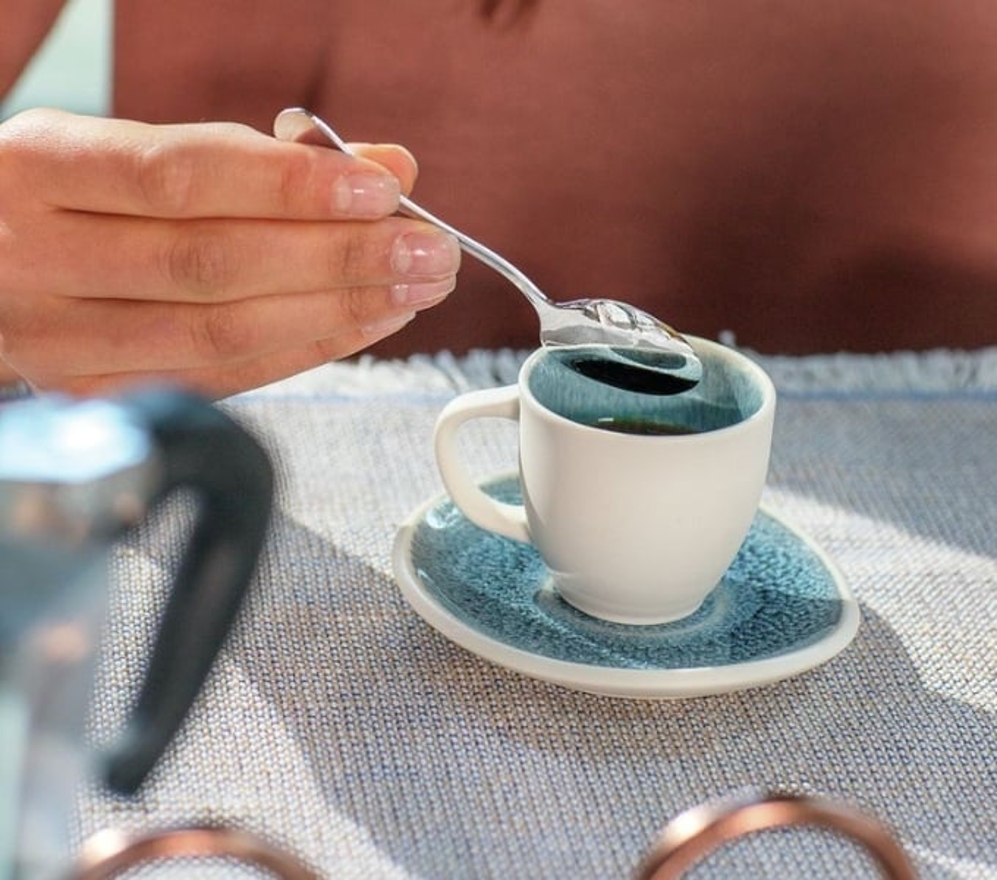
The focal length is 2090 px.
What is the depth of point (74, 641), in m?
0.359
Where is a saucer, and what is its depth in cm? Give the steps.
Position in the image: (622, 659)
Opposite edges: (398, 580), (855, 632)
Apparent size = √((855 - 398)² + (632 - 580)²) = 460 px
Physical size ≈ 12.2 cm
Distance from the camera = focal length × physical size / apparent size = 2090 × 12.2 / 460 = 55.4 cm
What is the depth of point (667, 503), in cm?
54.0
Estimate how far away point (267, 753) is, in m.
0.507
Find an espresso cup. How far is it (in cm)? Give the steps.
Position in the image: (623, 478)
Opposite edges: (439, 467), (761, 487)
Apparent size = √((761 - 439)² + (487 - 467)²) = 323 px
Physical size ≈ 8.5 cm
Distance from the camera = focal length × physical size / apparent size = 2090 × 8.5 / 323 = 55.0 cm
